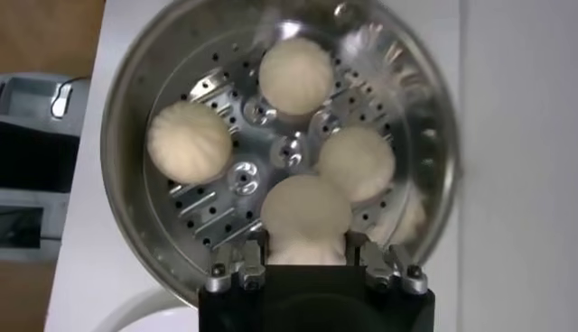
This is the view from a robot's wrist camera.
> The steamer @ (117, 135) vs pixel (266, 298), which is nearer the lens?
Pixel (266, 298) is closest.
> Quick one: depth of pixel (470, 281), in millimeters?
Looks like 463 millimeters.
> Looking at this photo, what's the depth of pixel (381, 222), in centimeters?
Approximately 30.4 centimeters.
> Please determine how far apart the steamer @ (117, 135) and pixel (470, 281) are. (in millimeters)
roughly 522 millimeters
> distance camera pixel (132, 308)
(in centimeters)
Roughly 40.4 centimeters.
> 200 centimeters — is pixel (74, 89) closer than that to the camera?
yes
